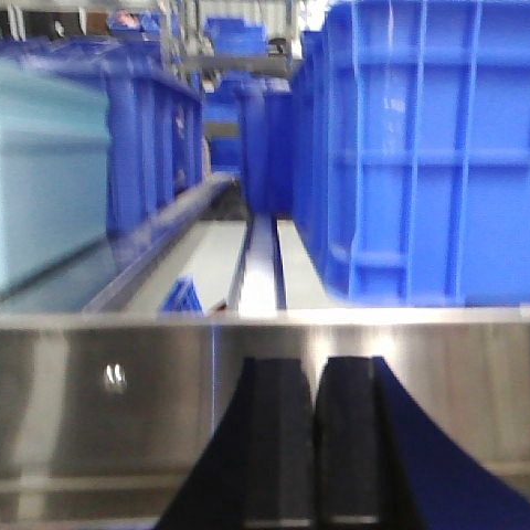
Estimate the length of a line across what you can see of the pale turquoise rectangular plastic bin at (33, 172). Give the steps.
Actual size ~ 12.6 cm
Opposite edges: (33, 74), (33, 274)
Apparent size = 274 - 74 = 200 px
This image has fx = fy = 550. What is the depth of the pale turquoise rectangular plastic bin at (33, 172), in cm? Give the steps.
Distance = focal length * actual size / apparent size = 550 * 12.6 / 200 = 34.6 cm
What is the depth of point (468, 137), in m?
0.28
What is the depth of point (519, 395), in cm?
25.4
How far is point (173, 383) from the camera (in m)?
0.24
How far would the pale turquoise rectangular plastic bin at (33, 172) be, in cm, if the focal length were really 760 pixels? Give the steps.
Distance = focal length * actual size / apparent size = 760 * 12.6 / 200 = 47.9 cm
